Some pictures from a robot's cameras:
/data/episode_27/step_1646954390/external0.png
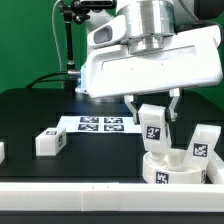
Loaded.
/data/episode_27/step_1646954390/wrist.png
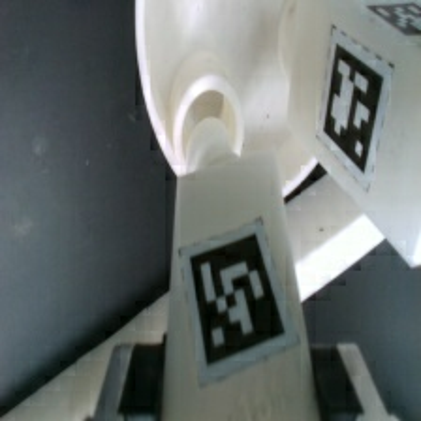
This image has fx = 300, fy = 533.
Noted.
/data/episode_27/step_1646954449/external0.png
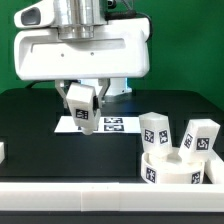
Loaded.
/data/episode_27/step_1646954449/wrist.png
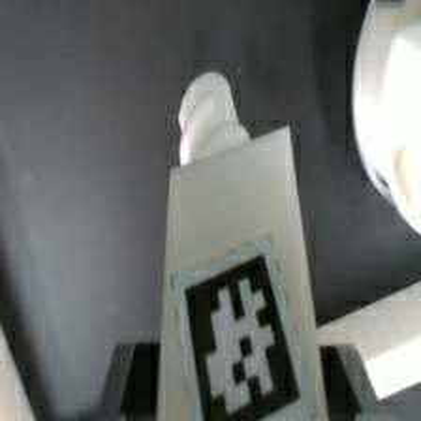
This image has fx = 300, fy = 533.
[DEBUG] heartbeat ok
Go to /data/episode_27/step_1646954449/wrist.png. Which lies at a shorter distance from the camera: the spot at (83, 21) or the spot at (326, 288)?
the spot at (83, 21)

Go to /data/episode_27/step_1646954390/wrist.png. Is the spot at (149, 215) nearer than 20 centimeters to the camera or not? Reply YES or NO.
YES

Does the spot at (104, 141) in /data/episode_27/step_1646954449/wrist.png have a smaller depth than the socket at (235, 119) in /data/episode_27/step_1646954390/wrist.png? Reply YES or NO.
NO

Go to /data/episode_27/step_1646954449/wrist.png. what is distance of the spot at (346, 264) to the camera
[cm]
21.1 centimeters

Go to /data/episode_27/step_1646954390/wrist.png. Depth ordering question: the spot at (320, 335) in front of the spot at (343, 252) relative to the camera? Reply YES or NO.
NO

